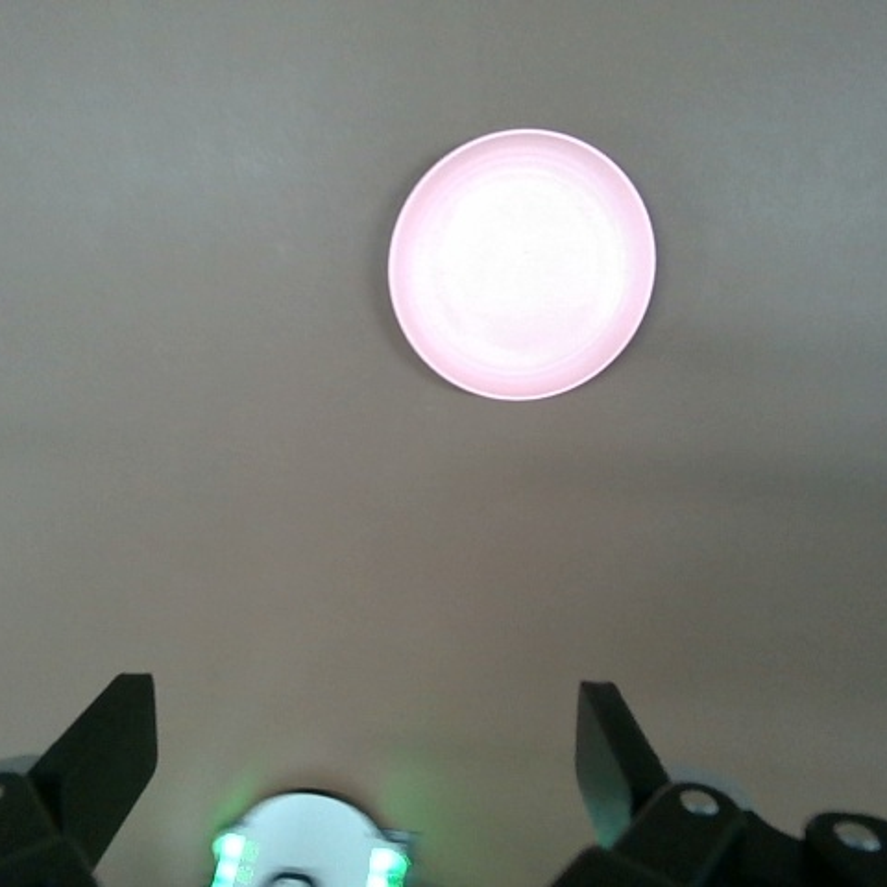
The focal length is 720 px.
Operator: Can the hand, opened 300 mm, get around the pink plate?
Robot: yes
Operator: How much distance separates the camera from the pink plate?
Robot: The pink plate sits 554 mm from the camera.
